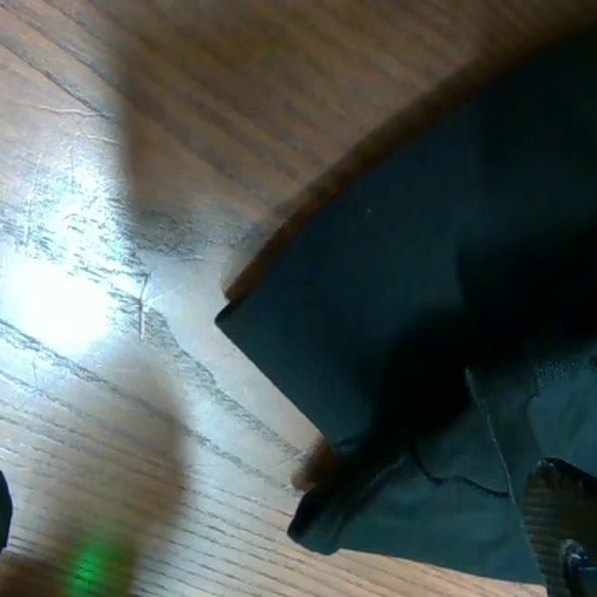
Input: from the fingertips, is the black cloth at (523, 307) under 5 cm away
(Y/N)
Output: N.
